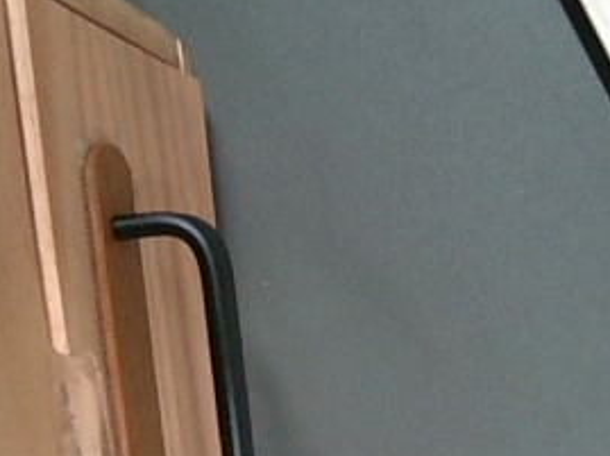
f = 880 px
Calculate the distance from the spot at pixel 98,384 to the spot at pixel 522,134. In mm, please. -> 207 millimetres
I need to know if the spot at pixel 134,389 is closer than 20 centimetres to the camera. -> No
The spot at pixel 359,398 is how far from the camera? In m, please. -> 0.378 metres
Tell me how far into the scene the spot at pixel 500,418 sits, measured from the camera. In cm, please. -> 36.6 centimetres
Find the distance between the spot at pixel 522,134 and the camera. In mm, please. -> 363 millimetres
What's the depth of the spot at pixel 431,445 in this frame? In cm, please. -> 37.2 centimetres
